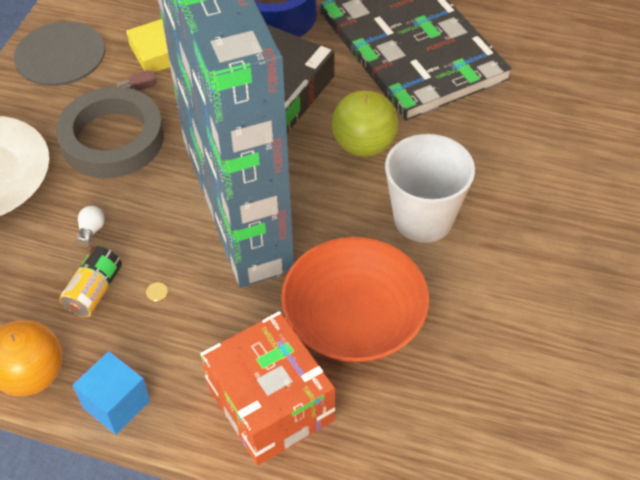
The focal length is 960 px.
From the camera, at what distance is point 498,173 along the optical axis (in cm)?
101.1

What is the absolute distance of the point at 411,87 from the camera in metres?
1.065

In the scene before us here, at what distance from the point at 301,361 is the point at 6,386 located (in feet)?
0.836

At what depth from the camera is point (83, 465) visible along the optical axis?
1.752 m

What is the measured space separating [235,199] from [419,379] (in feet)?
0.762

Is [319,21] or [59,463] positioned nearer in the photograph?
[319,21]

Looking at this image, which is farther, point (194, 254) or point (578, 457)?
point (194, 254)

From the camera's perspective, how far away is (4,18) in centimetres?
248.2

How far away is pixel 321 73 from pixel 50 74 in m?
0.312

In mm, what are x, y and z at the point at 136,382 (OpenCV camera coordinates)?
(-157, 122, 821)

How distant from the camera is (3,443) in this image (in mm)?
1779

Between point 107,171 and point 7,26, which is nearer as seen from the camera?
point 107,171

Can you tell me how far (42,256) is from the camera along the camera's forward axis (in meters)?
0.953

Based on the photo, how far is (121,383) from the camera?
2.694 ft

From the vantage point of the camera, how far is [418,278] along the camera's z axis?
896mm

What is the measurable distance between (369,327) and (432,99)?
0.294 meters

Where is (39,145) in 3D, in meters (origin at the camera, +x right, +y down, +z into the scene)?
(-0.298, -0.100, 1.022)
